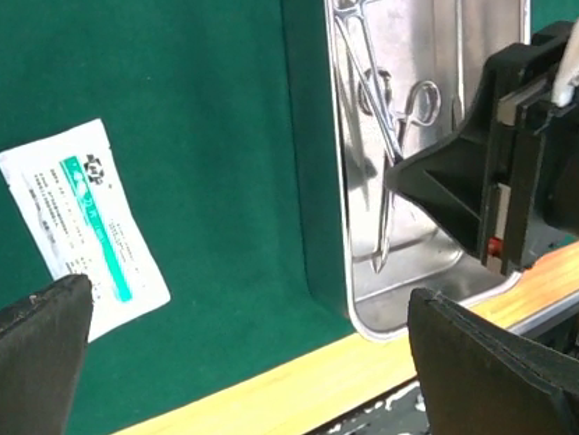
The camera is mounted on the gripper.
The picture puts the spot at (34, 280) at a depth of 230 millimetres.
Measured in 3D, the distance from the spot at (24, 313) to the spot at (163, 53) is 174 millimetres.
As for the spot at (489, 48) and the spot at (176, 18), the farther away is the spot at (489, 48).
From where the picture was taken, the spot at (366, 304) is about 339 millimetres away.
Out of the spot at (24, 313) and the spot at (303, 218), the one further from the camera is the spot at (303, 218).
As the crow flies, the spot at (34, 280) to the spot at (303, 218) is 145 millimetres.
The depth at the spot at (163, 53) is 254 millimetres.
